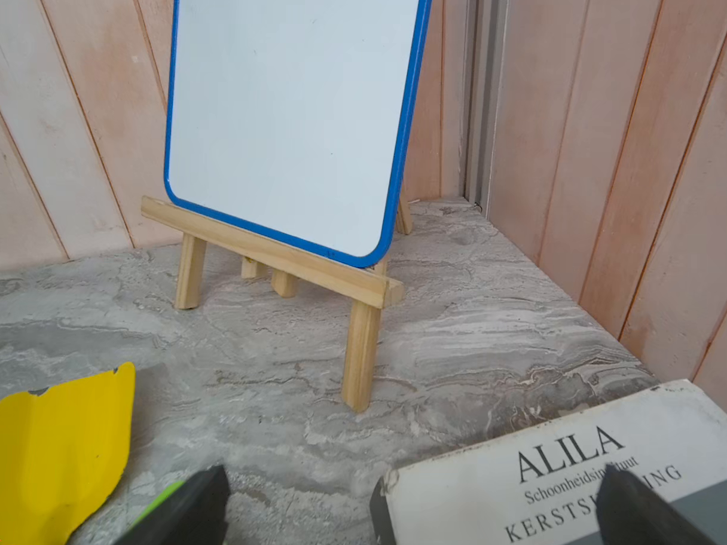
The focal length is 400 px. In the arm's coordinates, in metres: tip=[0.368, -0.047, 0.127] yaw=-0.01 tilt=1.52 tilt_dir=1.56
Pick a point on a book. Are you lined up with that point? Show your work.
Book: pixel (484, 523)
Where the gripper would land if lowered vertically: below the picture
Gap right in the picture ~ 0.025 m
Gap up in the picture ~ 0.037 m
Picture right, in the arm's axes = (cos(yaw), sin(yaw)) = (cos(-0.01), sin(-0.01)) = (1.000, -0.010)
Picture up, in the arm's axes = (-sin(yaw), cos(yaw)) = (0.010, 1.000)
Move = gap right * picture right + gap up * picture up = 0.025 * (1.000, -0.010) + 0.037 * (0.010, 1.000) = (0.025, 0.037) m
Goal = tip + move = (0.368, -0.047) + (0.025, 0.037) = (0.393, -0.010) m
Distance to move = sqrt(0.025**2 + 0.037**2) = 0.045 m
Lined up (within 0.02 m)? 0.045 >= 0.02, so no
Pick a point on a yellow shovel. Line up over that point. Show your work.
Yellow shovel: pixel (54, 458)
Where the gripper would land if lowered vertically: below the picture
Gap right in the picture ~ -0.207 m
Gap up in the picture ~ 0.085 m
Picture right, in the arm's axes = (cos(yaw), sin(yaw)) = (cos(-0.01), sin(-0.01)) = (1.000, -0.010)
Picture up, in the arm's axes = (-sin(yaw), cos(yaw)) = (0.010, 1.000)
Move = gap right * picture right + gap up * picture up = -0.207 * (1.000, -0.010) + 0.085 * (0.010, 1.000) = (-0.206, 0.087) m
Goal = tip + move = (0.368, -0.047) + (-0.206, 0.087) = (0.162, 0.040) m
Distance to move = sqrt((-0.206)**2 + 0.087**2) = 0.224 m
Lined up before moving (within 0.02 m)? 0.224 >= 0.02, so no
